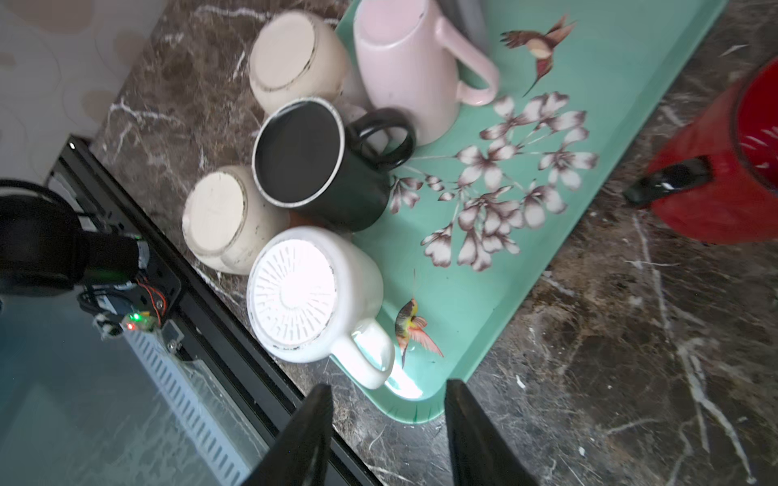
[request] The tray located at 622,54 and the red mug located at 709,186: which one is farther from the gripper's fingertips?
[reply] The tray.
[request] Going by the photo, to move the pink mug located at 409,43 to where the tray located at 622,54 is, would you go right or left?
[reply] Right.
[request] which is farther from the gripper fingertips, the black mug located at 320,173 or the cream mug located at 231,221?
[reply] The cream mug.
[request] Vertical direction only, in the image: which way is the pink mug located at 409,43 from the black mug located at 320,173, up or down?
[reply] Up.
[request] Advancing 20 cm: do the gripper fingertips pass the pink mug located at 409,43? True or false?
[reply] True.
